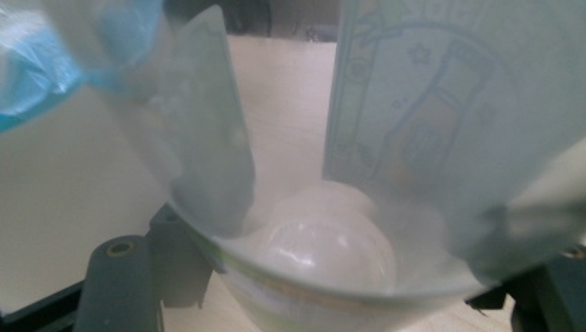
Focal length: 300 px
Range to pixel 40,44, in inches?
5.0
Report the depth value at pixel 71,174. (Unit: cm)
35.1
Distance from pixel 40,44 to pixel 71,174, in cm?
27.7
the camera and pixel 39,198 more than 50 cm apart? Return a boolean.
false
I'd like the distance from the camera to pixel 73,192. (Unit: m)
0.331
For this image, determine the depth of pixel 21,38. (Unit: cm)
12.4
